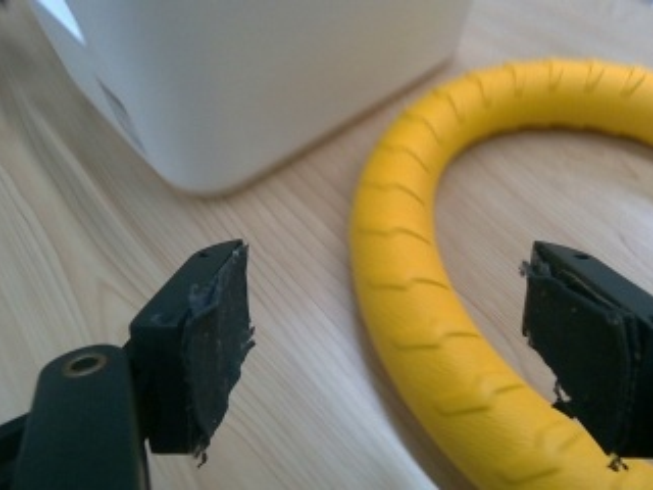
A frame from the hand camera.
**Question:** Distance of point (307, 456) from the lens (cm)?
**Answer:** 18.2 cm

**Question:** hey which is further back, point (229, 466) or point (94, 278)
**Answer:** point (94, 278)

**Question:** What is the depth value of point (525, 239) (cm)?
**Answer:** 24.0 cm

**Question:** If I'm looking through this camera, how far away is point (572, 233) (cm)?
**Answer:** 24.1 cm

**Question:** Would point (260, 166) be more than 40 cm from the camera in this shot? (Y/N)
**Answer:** N

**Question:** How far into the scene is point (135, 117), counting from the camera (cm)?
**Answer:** 21.4 cm

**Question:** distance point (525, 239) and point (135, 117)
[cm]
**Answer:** 21.0 cm

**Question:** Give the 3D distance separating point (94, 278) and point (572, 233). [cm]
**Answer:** 25.7 cm

